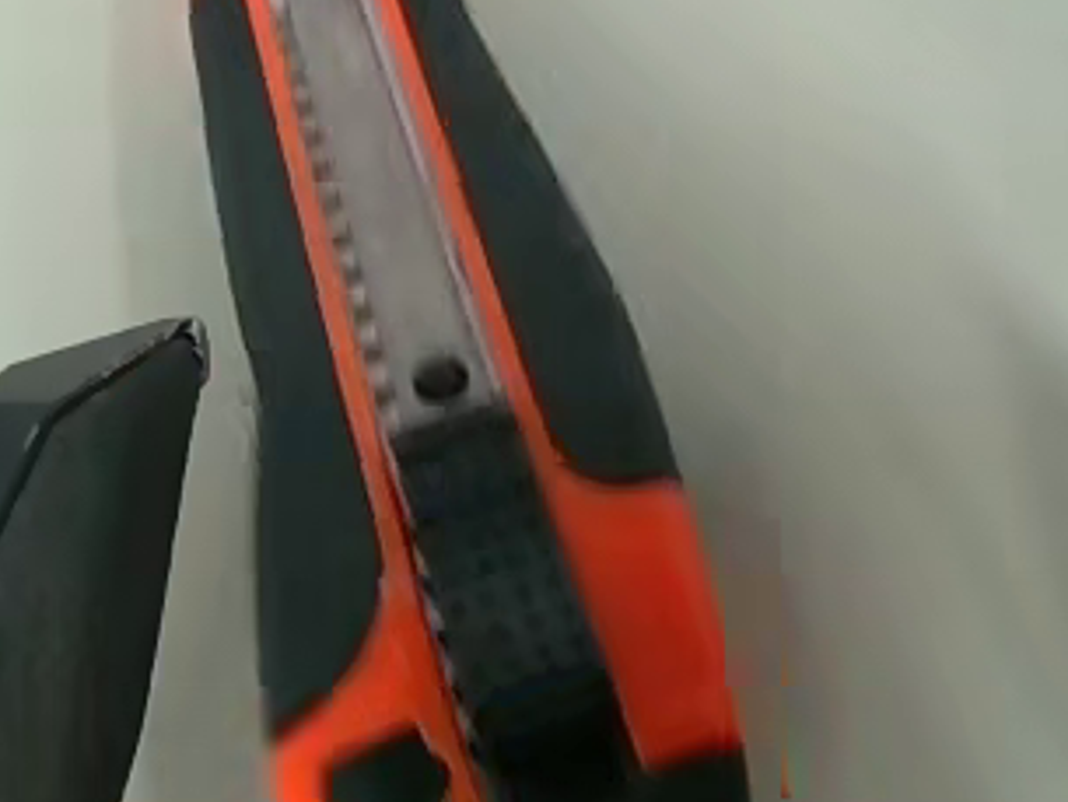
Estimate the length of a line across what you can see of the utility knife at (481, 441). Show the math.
Actual size ≈ 3.5 cm
Edges: (257, 465), (661, 422)
Size in pixels = √((661 - 257)² + (465 - 422)²) = 406 px
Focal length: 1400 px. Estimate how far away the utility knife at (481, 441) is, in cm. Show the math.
Depth = focal length · actual size / size in pixels = 1400 · 3.5 / 406 = 12.1 cm
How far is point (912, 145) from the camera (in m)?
0.149
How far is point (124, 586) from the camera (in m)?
0.086
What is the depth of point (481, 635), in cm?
10.7
